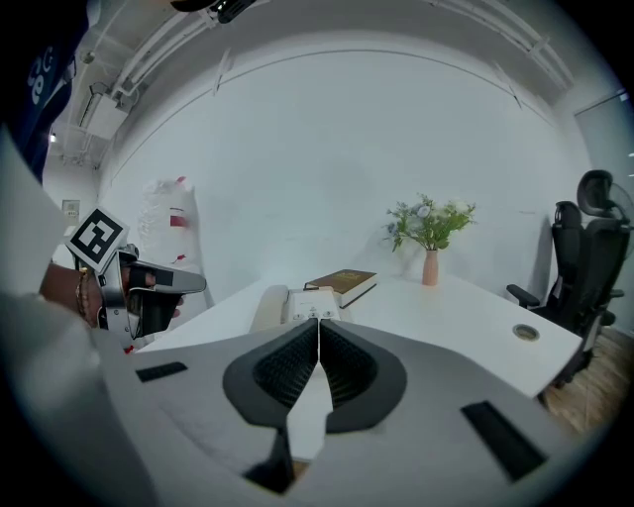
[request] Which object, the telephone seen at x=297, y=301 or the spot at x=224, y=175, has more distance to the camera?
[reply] The spot at x=224, y=175.
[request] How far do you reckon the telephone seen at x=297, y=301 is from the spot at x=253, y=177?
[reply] Around 64.9 cm.
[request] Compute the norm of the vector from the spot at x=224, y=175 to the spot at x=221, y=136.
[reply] Around 28.4 cm.
